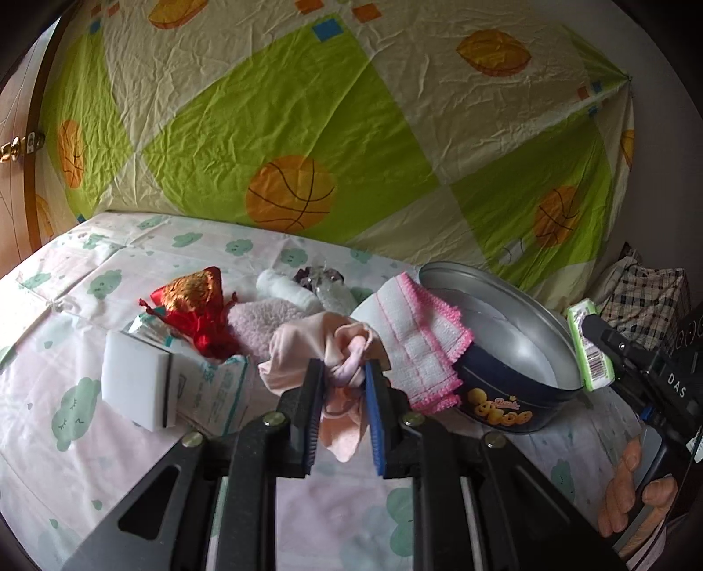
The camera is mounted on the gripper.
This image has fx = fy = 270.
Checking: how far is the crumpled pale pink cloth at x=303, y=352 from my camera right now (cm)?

12.2 centimeters.

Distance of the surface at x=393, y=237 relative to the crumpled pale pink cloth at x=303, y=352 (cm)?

40.6 centimeters.

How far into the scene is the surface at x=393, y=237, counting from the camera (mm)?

486 millimeters.

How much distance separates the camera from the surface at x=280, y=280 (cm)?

29.5 centimeters.

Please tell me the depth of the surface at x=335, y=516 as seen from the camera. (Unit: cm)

12.9 centimeters.

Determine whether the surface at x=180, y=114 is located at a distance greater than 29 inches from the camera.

No.

